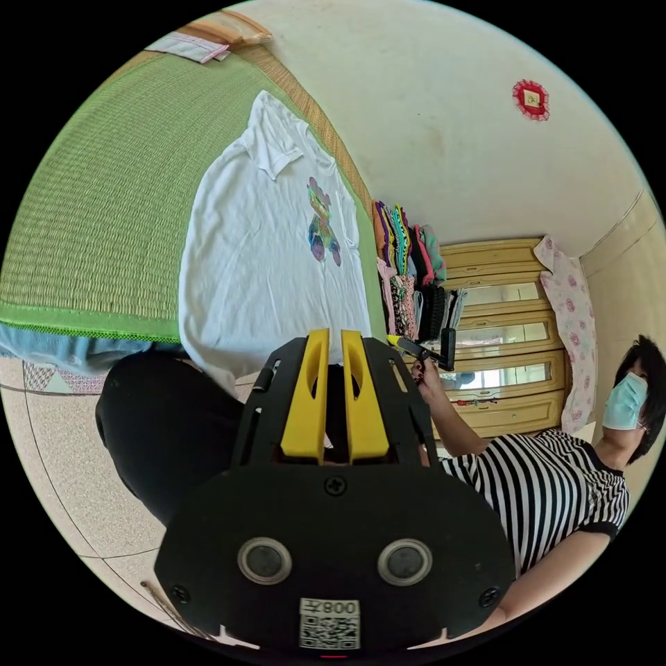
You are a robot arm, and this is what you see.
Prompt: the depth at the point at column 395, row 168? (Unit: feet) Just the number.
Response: 2.9

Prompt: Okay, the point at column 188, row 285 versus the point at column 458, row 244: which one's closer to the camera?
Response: point at column 188, row 285

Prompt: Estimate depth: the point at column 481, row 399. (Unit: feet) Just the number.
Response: 4.8

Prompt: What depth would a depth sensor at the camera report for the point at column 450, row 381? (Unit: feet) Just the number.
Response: 5.3

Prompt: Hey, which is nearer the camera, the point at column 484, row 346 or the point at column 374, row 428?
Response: point at column 374, row 428

